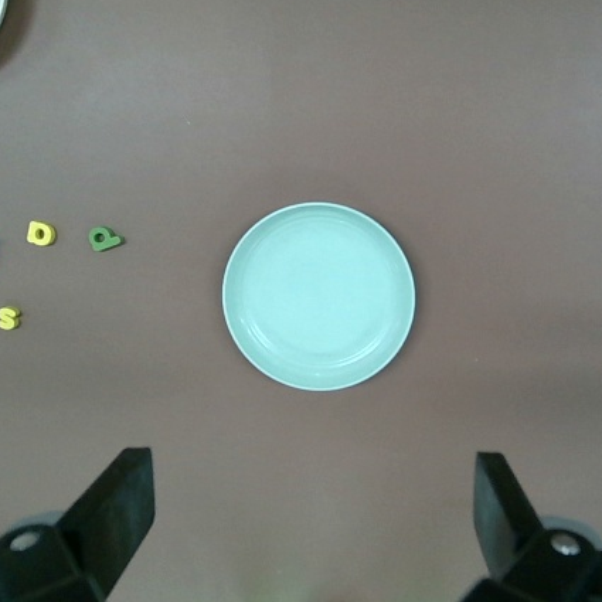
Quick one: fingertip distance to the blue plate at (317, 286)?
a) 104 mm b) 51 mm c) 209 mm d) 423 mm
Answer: d) 423 mm
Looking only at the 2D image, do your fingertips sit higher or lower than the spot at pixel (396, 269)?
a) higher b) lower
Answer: b) lower
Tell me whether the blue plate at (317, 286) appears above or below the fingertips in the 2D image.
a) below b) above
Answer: b) above
